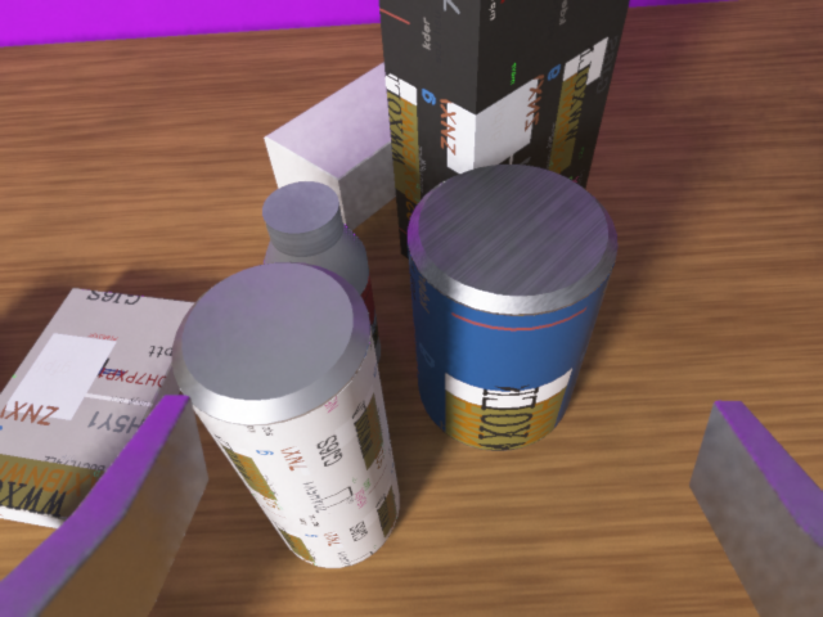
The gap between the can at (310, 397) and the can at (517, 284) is 3 cm.
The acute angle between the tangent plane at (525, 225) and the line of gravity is 90°.
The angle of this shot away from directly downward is 38°.
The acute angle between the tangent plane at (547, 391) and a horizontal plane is 90°.
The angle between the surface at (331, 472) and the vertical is 0°.
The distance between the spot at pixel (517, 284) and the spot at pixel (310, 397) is 8 cm.
